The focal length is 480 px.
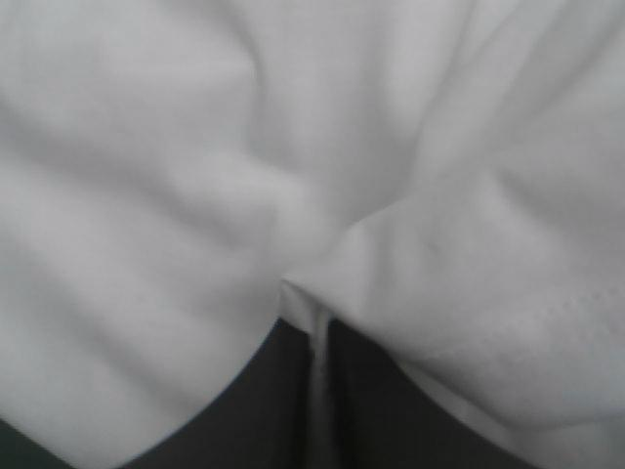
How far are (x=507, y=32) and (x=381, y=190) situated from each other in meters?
0.049

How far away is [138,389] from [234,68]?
0.106m

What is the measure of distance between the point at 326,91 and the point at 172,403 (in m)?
0.108

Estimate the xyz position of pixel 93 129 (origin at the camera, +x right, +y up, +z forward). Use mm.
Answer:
(-69, 26, 155)

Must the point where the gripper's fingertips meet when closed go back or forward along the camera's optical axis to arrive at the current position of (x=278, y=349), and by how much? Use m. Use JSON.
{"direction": "back", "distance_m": 0.028}

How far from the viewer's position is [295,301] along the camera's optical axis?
0.117 m

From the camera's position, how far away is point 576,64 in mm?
112

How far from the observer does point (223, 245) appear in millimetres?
145

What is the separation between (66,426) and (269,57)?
5.50 inches

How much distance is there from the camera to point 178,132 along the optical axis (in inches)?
5.73

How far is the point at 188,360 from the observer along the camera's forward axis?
151mm

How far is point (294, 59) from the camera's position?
0.134 metres

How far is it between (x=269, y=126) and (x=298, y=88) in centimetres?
1.4

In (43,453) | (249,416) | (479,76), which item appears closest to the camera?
(249,416)

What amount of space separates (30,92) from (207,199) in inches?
2.87

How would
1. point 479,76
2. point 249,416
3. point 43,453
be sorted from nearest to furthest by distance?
point 249,416, point 479,76, point 43,453

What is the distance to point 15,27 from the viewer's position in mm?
161

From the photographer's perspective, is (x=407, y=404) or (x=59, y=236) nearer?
(x=407, y=404)

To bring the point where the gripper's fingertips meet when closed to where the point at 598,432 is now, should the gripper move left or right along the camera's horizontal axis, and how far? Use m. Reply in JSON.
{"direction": "right", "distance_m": 0.067}

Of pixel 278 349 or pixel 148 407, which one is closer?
pixel 278 349

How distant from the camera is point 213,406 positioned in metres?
0.075

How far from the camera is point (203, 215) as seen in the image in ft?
0.477

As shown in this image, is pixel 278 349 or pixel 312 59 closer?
pixel 278 349

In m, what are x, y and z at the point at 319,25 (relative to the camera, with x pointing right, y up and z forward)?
(0.002, 0.050, 0.132)

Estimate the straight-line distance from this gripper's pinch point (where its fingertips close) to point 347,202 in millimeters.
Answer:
38

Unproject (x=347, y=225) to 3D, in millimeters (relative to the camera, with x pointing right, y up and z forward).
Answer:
(10, -4, 134)

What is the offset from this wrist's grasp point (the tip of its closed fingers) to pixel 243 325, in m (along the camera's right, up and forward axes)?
(-0.022, -0.002, 0.023)
